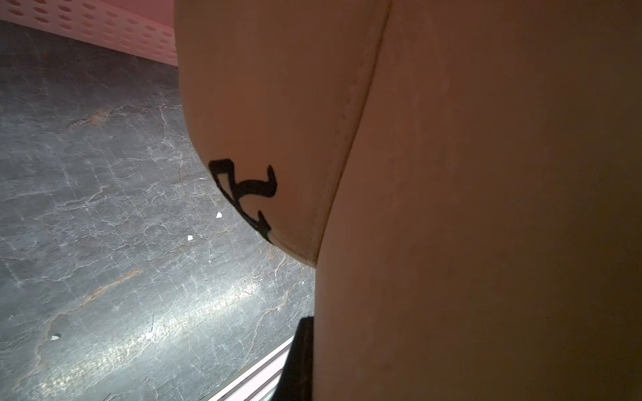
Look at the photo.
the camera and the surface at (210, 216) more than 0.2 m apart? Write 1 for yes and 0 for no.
1
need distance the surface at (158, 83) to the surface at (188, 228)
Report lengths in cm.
18.1 cm
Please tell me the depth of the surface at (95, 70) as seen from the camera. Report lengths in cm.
24.8 cm
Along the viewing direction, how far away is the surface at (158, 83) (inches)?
11.5 in
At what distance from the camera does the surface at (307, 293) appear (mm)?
467 mm
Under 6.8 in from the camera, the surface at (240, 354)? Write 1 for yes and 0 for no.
0
